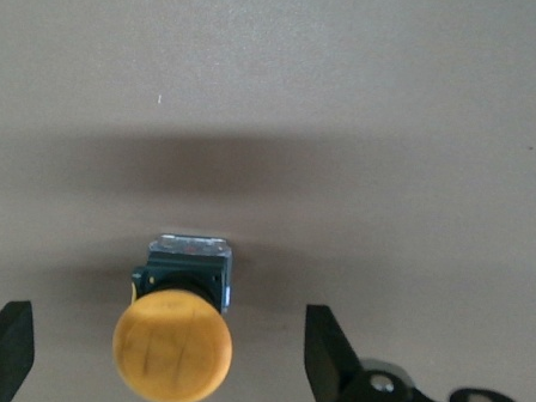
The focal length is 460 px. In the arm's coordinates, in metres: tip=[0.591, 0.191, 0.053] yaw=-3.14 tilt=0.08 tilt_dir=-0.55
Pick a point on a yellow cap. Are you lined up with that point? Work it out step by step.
Yellow cap: at (172, 343)
Where the gripper would land: (173, 316)
Error right in the image ~ 0.002 m
Error up in the image ~ 0.001 m
Image right, in the arm's axes = (cos(yaw), sin(yaw)) = (cos(-3.14), sin(-3.14)) = (-1.000, -0.002)
Image up, in the arm's axes = (-sin(yaw), cos(yaw)) = (0.002, -1.000)
Move = error right * image right + error up * image up = 0.002 * (-1.000, -0.002) + 0.001 * (0.002, -1.000) = (-0.002, -0.001) m
New position = tip + move = (0.591, 0.191) + (-0.002, -0.001) = (0.589, 0.190) m
Length of the move = sqrt((-0.002)**2 + (-0.001)**2) = 0.002 m
Lined up (within 0.02 m)? 0.002 < 0.02, so yes
